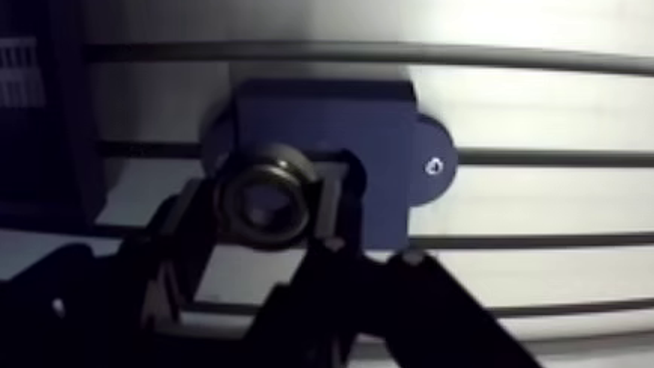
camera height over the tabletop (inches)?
9.6

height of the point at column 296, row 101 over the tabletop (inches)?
1.0

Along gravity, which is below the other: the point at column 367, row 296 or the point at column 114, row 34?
point at column 114, row 34

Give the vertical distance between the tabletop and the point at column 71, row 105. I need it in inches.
0.8

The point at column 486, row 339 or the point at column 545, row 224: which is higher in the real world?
point at column 486, row 339

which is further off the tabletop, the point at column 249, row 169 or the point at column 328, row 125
point at column 249, row 169

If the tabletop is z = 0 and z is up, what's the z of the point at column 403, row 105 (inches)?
1.0

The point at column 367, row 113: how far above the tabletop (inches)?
1.0

